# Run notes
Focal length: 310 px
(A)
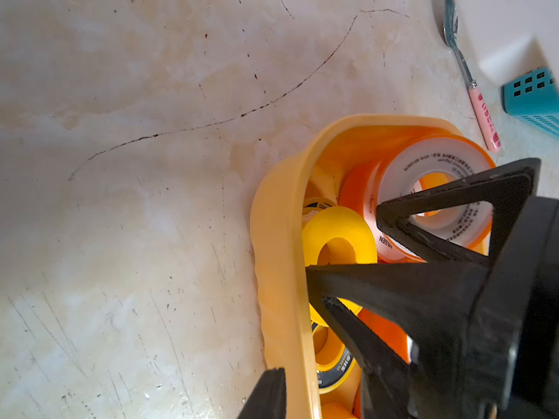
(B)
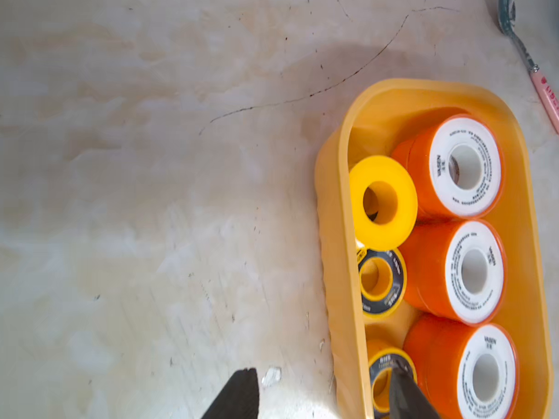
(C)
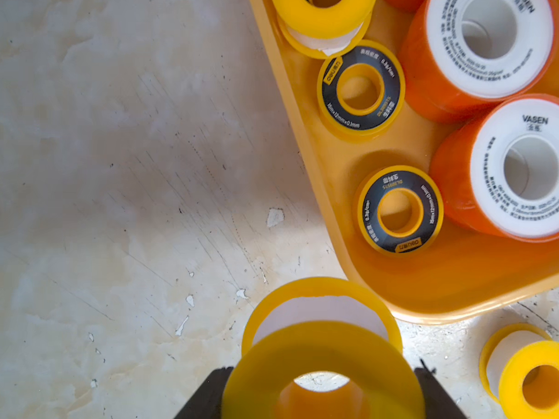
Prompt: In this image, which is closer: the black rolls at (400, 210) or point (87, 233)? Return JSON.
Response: {"value": "black rolls at (400, 210)"}

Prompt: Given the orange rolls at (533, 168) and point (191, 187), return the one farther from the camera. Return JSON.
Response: {"value": "point (191, 187)"}

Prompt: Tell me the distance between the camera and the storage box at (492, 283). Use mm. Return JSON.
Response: {"value_mm": 147}

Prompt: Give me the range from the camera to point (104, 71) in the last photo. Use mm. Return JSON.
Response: {"value_mm": 222}

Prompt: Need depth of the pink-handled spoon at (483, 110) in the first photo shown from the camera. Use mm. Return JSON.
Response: {"value_mm": 321}

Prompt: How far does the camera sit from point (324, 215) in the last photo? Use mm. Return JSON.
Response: {"value_mm": 143}

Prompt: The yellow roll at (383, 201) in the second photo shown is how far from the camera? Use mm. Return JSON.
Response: {"value_mm": 205}

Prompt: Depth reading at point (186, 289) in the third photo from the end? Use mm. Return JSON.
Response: {"value_mm": 163}

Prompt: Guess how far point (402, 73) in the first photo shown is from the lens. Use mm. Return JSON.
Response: {"value_mm": 261}

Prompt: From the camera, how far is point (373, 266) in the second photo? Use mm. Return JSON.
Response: {"value_mm": 226}

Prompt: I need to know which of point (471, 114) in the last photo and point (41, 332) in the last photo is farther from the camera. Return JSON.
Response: {"value": "point (41, 332) in the last photo"}

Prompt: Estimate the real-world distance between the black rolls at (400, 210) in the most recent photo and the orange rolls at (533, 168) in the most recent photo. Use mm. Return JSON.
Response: {"value_mm": 75}

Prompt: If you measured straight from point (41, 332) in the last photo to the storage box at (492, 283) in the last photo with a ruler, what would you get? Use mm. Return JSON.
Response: {"value_mm": 290}

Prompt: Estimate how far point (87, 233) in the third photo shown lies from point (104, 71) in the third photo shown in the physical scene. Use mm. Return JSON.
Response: {"value_mm": 102}

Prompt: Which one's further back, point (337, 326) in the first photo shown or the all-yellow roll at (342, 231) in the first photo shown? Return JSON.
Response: {"value": "all-yellow roll at (342, 231) in the first photo shown"}

